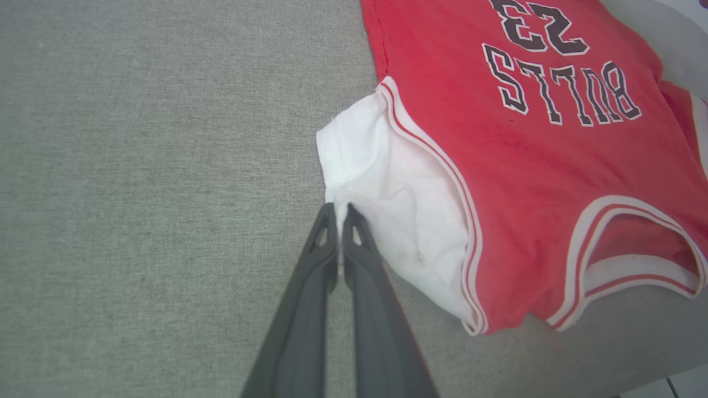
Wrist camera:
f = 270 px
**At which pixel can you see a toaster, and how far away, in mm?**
No toaster in view

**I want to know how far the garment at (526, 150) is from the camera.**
193 mm

